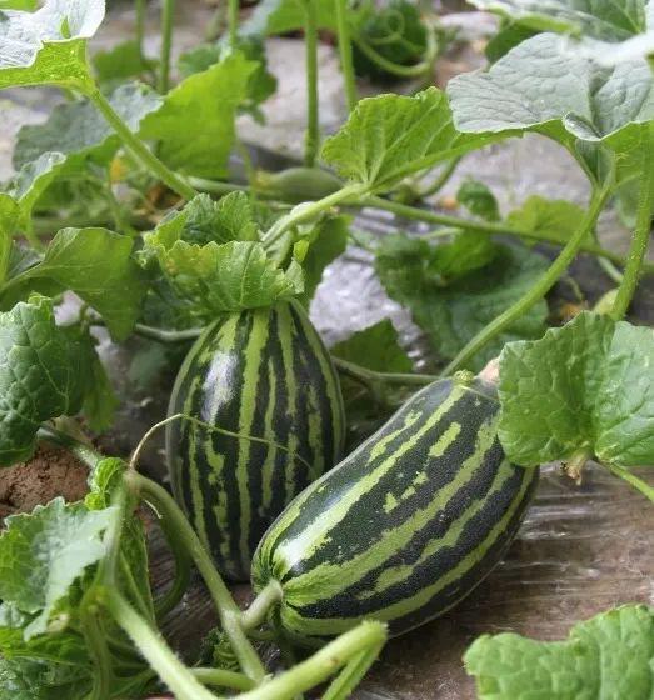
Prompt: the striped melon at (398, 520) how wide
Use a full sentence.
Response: The width of the striped melon at (398, 520) is 93 mm.

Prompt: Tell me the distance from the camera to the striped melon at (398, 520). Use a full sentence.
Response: Along the camera's viewing axis, the striped melon at (398, 520) is 863 mm out.

